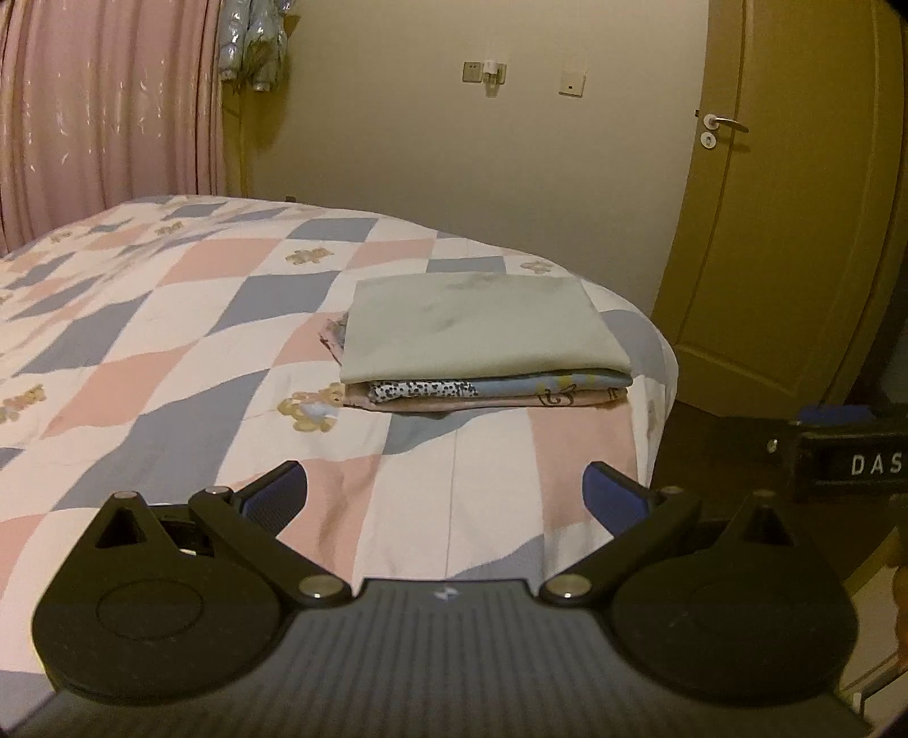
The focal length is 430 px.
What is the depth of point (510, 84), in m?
1.289
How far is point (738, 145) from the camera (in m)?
0.912
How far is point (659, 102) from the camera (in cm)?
107.7
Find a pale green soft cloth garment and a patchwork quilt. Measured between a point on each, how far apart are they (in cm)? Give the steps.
Pale green soft cloth garment: pixel (440, 324), depth ≈ 41.1 cm
Patchwork quilt: pixel (159, 326), depth ≈ 42.1 cm
Gap in the image plane ≈ 33.6 cm
Depth gap = 42.1 − 41.1 = 1.0 cm
Total distance = √(gap in the image plane² + depth gap²) = √(33.6² + 1.0²) = 33.6 cm
